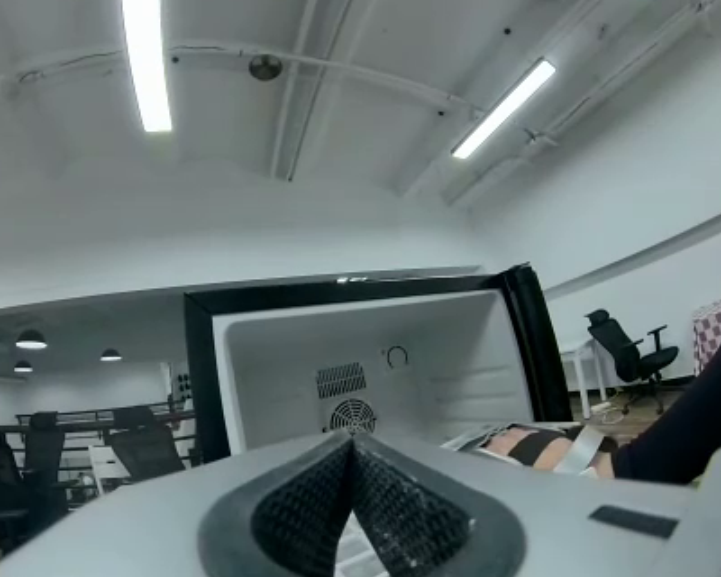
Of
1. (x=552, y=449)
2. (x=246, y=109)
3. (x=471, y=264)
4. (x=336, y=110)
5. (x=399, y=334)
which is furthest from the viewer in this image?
(x=471, y=264)

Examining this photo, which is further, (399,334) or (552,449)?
(399,334)

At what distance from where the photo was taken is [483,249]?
399.6 cm

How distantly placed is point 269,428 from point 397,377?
0.242 metres

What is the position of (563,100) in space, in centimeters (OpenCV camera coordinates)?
(215.3, -202.0, 221.6)

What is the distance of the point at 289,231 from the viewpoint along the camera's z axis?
110.85 inches

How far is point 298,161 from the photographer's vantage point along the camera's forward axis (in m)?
2.762

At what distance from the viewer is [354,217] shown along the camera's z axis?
3217mm

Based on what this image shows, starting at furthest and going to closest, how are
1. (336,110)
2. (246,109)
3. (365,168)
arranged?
(365,168), (336,110), (246,109)

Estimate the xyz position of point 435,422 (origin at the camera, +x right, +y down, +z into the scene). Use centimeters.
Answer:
(14.4, 25.3, 47.0)

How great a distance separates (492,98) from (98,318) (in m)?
5.475

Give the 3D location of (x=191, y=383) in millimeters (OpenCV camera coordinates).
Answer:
(-124, 69, 172)

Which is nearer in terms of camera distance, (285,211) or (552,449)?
(552,449)

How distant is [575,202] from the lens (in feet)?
8.855

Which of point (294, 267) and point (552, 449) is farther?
point (294, 267)

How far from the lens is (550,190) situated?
2956 millimetres

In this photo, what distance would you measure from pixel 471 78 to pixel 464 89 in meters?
0.134

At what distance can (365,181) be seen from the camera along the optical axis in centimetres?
344.5

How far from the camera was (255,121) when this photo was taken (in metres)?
2.311

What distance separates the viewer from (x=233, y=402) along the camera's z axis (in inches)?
7.22

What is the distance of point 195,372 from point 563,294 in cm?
393.4

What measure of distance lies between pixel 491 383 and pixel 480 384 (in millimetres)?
22

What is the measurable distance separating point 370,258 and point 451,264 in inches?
50.50
